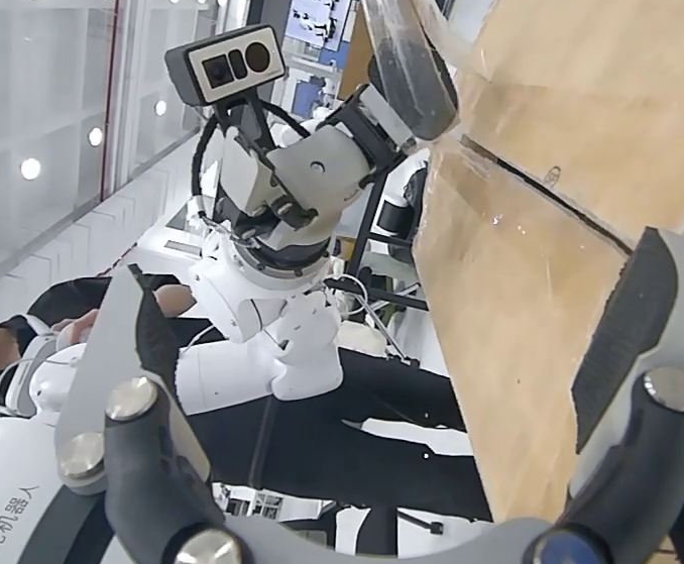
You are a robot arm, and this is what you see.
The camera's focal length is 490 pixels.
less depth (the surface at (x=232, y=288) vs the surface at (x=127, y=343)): surface at (x=127, y=343)
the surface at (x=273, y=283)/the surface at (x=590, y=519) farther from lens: surface at (x=273, y=283)
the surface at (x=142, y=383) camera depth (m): 0.09
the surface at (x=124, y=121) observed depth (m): 5.26
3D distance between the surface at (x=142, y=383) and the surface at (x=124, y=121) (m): 5.88
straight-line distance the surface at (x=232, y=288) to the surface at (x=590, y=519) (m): 0.33
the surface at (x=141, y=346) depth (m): 0.10
